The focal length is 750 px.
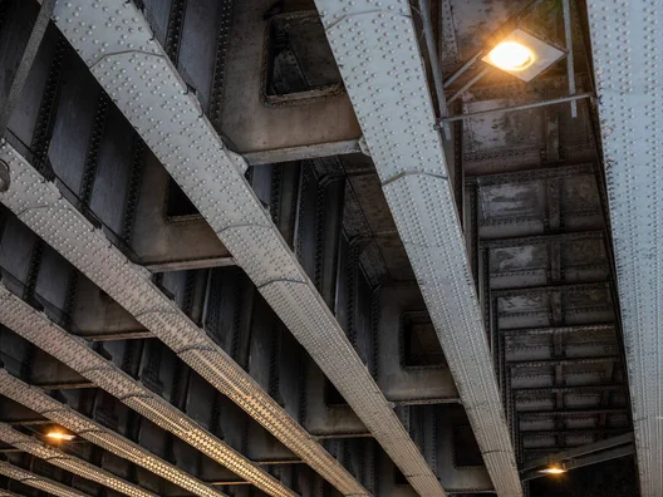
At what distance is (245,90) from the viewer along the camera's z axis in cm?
632

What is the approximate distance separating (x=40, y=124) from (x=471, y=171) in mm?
5103

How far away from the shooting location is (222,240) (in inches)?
283

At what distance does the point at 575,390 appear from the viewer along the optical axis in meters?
16.4

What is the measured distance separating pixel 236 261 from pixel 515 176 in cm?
372

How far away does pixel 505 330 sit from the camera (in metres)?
13.5

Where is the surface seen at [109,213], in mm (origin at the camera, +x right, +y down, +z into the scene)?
(-2147, -335, 7260)

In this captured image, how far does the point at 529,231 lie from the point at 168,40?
6.38 metres

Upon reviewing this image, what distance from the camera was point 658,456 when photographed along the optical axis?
512 inches

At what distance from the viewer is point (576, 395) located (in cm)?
1732

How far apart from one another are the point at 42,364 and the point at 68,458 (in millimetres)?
4262

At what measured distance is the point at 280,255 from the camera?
7.46m

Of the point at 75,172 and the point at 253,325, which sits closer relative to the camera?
the point at 75,172

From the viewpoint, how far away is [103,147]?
7163mm

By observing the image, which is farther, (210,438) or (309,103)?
(210,438)

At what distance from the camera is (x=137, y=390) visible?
10.6 m

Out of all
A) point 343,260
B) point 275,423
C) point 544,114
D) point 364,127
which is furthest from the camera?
point 275,423

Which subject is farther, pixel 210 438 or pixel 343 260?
pixel 210 438

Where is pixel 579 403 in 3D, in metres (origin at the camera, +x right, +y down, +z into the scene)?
(5.89, 3.68, 17.68)

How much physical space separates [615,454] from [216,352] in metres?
8.04

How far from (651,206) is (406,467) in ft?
30.1

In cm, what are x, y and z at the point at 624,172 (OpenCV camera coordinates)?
(240, -62, 609)

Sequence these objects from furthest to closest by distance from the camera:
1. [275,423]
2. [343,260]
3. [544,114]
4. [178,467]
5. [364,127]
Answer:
1. [178,467]
2. [275,423]
3. [343,260]
4. [544,114]
5. [364,127]
